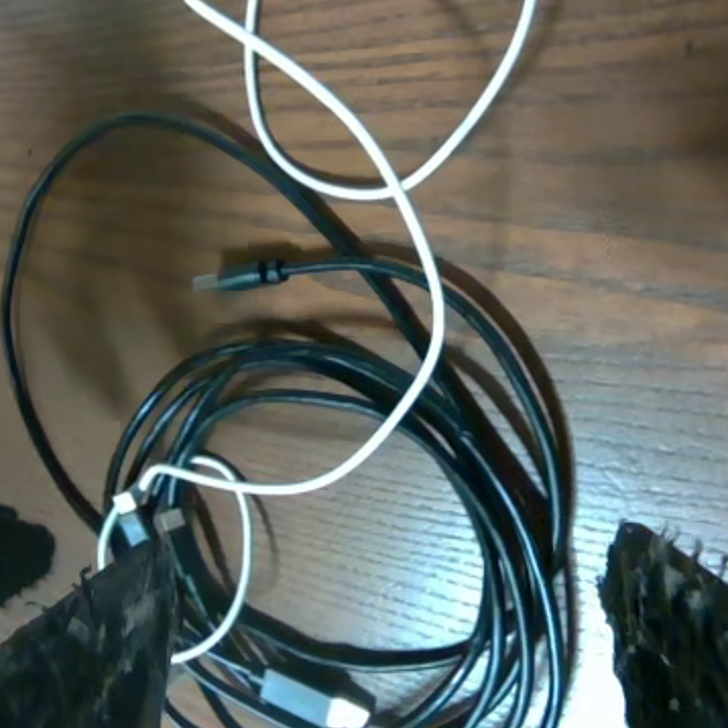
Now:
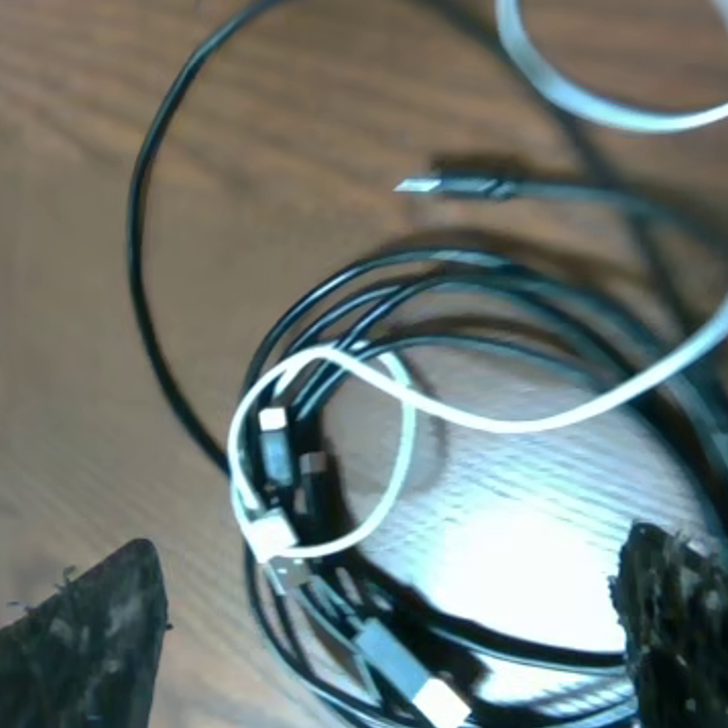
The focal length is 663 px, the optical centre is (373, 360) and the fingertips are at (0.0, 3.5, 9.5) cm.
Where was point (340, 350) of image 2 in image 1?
[175, 466]
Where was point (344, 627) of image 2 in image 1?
[248, 686]
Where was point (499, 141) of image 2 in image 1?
[270, 231]
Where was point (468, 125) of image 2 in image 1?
[245, 221]
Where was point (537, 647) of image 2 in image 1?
[398, 654]
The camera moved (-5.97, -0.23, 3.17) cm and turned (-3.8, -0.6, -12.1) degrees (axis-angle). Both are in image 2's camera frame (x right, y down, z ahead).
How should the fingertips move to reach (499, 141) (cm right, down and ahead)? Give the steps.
Same point in image 1: (270, 231)
Lens distortion: small
With the camera's turn undone = (270, 231) rotated by (3.8, 0.6, 12.1) degrees = (310, 167)
Disparity in x = 310 - 499 = -189 px
Pixels from centre = 310 - 373 = -63 px
Depth = (focal length * move right - pixels from centre * move ahead) / disparity = (663 * (-5.97) - (-63) * 3.17) / (-189) = (-3958.11 - (-199.71)) / (-189) = -3758.4 / (-189) = 19.9 cm
Right of the camera = (x - centre x) * depth / focal length = (499 - 373) * 19.9 / 663 = 3.8 cm
Down from the camera = (y - centre y) * depth / focal length = (141 - 360) * 19.9 / 663 = -6.6 cm
Offset = (right, down, depth) - fingertips = (3.8, -6.6, 19.9) - (0.0, 3.5, 9.5) = (3.8, -10.1, 10.4) cm
Between the fingers? no
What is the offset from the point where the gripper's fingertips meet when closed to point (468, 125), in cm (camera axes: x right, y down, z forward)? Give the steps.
Same point in image 1: (245, 221)
Lens distortion: small
With the camera's turn undone = (245, 221) rotated by (3.8, 0.6, 12.1) degrees = (287, 151)
Disparity in x = 287 - 468 = -181 px
Pixels from centre = 287 - 373 = -86 px
Depth = (focal length * move right - pixels from centre * move ahead) / disparity = (663 * (-5.97) - (-86) * 3.17) / (-181) = (-3958.11 - (-272.62)) / (-181) = -3685.49 / (-181) = 20.4 cm
Right of the camera = (x - centre x) * depth / focal length = (468 - 373) * 20.4 / 663 = 2.9 cm
Down from the camera = (y - centre y) * depth / focal length = (125 - 360) * 20.4 / 663 = -7.2 cm
Offset = (right, down, depth) - fingertips = (2.9, -7.2, 20.4) - (0.0, 3.5, 9.5) = (2.9, -10.7, 10.9) cm
Between the fingers? no
